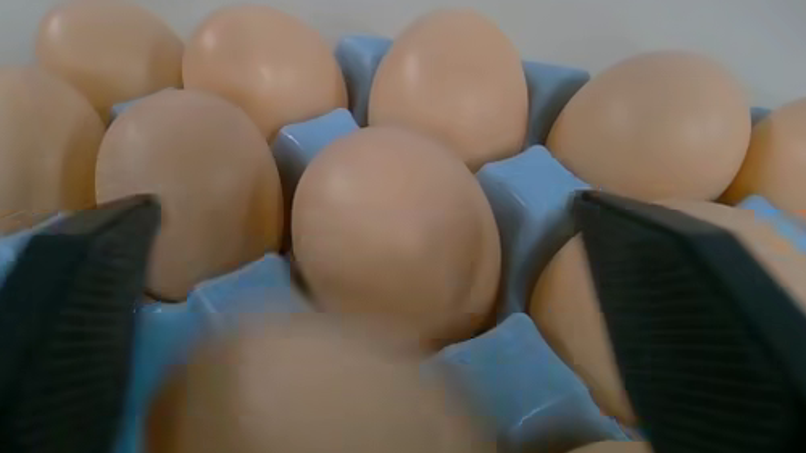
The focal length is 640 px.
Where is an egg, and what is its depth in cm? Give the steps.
Location: (450, 83)
Edge pixels: (386, 52), (527, 113)
Size in pixels = sqrt((527 - 386)^2 + (113 - 52)^2) = 154 px
True size ≈ 3.6 cm
Distance = focal length * true size / size in pixels = 640 * 3.6 / 154 = 15.0 cm
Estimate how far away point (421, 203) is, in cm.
11.4
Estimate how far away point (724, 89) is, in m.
0.139
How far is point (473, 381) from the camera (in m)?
0.099
